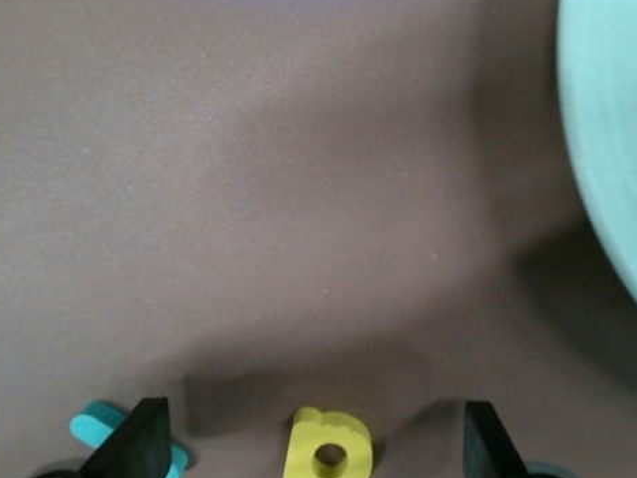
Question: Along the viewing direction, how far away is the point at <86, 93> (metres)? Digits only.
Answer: 0.146

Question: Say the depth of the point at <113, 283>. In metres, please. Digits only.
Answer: 0.157

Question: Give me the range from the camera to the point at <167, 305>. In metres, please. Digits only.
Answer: 0.156

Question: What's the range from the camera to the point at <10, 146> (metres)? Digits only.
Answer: 0.151

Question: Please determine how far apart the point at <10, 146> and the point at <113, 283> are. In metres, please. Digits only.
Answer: 0.047

